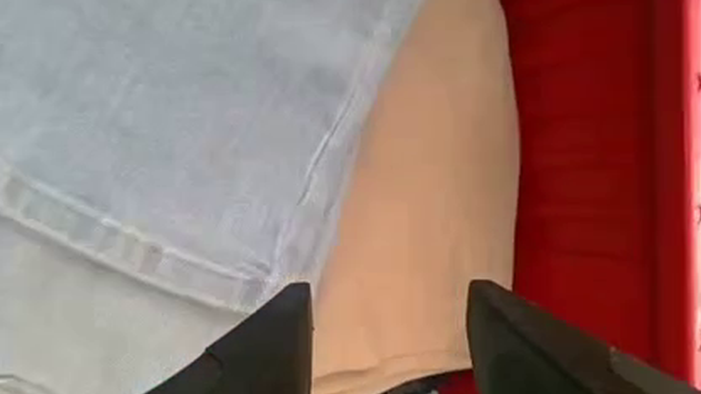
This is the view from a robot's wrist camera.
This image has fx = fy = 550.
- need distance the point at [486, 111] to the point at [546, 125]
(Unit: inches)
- around 1.5 in
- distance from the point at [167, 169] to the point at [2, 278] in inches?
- around 3.2 in
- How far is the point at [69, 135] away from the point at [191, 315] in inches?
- around 3.8 in
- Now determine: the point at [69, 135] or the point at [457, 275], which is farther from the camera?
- the point at [457, 275]
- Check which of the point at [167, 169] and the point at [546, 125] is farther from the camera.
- the point at [546, 125]
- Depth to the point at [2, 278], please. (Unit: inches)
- around 8.6 in
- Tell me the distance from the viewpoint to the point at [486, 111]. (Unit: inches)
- around 13.8 in
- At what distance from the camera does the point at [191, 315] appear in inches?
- around 9.8 in
